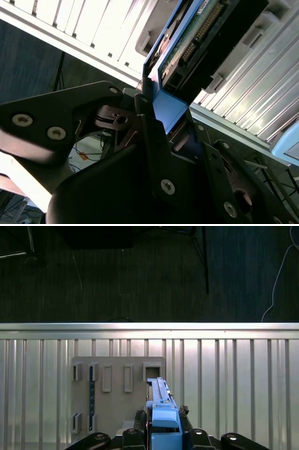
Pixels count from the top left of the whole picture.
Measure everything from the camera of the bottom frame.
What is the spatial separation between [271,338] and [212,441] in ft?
1.303

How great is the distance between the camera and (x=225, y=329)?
1.361ft

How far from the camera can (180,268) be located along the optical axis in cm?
124.7

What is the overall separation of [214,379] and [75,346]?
32.0 centimetres

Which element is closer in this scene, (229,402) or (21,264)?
(229,402)

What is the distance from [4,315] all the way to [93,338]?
1.203 metres

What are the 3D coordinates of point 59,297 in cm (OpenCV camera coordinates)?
(-61.2, -29.3, 124.8)

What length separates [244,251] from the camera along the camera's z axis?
1256mm

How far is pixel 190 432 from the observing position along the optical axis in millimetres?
107

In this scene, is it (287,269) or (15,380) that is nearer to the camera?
(15,380)

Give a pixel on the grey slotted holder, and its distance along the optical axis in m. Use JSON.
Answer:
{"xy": [117, 398], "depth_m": 0.400}

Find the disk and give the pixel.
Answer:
(161,391)

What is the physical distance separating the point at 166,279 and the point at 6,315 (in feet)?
3.649

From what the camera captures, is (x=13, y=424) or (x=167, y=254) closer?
(x=13, y=424)

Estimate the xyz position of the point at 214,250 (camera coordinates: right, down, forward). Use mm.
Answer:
(446, -615, 1254)

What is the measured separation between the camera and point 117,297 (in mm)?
1244

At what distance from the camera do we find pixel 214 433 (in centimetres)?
40.7

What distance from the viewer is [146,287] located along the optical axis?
1244mm

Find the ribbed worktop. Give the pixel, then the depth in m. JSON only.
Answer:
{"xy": [243, 380], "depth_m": 0.411}

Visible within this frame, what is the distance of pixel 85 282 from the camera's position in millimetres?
1250
